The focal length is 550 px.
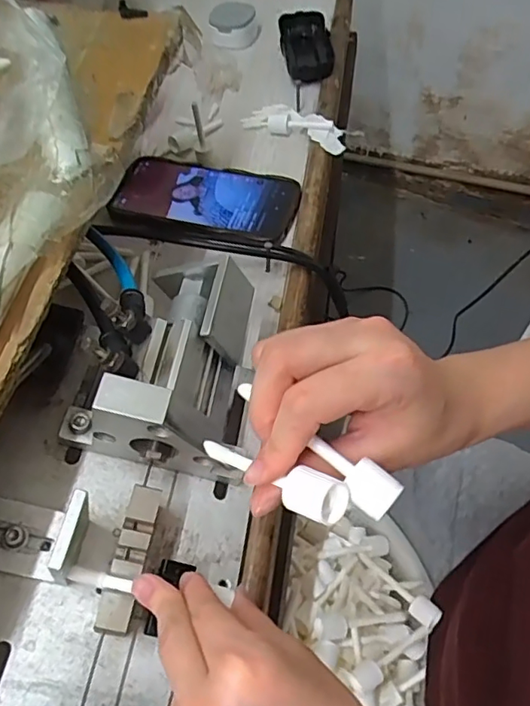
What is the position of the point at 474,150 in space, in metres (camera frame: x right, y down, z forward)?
(0.553, -0.535, 1.440)

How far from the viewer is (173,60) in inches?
15.64

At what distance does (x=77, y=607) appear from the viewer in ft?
0.94

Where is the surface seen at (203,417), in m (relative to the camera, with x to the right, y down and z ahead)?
(-0.034, 0.036, 0.304)

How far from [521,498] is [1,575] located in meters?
0.40

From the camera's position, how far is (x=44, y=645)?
0.27 metres

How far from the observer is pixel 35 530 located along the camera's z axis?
0.961 ft

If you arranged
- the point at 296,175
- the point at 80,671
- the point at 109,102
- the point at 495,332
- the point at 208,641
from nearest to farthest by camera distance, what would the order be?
the point at 208,641 < the point at 80,671 < the point at 109,102 < the point at 296,175 < the point at 495,332

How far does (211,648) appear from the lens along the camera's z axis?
0.20m

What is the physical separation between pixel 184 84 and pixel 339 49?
19.1 cm

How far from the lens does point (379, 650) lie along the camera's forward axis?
436mm

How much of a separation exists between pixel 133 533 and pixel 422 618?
284 millimetres

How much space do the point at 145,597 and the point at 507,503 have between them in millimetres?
330

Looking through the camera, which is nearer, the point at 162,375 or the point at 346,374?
the point at 346,374

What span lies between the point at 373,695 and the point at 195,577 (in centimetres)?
23.6

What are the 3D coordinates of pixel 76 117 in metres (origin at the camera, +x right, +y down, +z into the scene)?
(-0.115, -0.144, 0.334)

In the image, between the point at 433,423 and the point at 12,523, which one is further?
the point at 12,523

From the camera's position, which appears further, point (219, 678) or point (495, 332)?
point (495, 332)

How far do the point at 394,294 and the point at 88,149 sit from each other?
44.86 inches

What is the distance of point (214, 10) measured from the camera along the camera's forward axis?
0.67 meters

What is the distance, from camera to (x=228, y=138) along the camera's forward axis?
552 mm

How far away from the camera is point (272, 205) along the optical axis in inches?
19.20

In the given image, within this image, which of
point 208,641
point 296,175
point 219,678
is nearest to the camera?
point 219,678
